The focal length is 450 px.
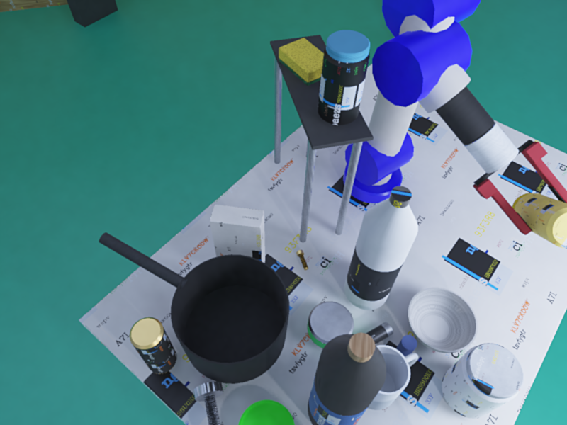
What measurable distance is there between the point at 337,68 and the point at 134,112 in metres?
1.674

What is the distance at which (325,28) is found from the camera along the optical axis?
2552 mm

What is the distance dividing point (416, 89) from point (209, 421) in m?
0.614

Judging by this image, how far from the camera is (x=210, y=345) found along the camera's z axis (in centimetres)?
83.3

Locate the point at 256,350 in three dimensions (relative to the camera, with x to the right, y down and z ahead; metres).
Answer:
(-0.050, 0.255, 0.828)

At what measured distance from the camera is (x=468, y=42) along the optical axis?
0.681 m

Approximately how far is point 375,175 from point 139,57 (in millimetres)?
1845

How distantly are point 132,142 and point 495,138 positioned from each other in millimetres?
1649

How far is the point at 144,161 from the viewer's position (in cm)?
192.5

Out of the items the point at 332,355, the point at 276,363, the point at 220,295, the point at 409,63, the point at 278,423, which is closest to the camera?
the point at 332,355

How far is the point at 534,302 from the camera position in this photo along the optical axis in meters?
0.902

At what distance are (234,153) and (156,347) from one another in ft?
4.400

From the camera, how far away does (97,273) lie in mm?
1606

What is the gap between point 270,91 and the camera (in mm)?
2219

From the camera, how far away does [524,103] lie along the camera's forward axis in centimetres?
220.6

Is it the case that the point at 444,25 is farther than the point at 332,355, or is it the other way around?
the point at 444,25

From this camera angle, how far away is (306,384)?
2.622 ft

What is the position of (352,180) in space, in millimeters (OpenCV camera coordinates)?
(129, -59, 842)

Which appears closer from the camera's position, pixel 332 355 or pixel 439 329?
pixel 332 355

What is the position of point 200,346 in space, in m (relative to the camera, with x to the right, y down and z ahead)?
(-0.154, 0.247, 0.832)

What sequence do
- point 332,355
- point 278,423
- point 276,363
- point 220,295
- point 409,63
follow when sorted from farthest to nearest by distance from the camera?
point 220,295 → point 276,363 → point 278,423 → point 409,63 → point 332,355

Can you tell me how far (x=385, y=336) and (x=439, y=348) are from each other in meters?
0.100

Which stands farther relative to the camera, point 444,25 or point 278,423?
point 278,423
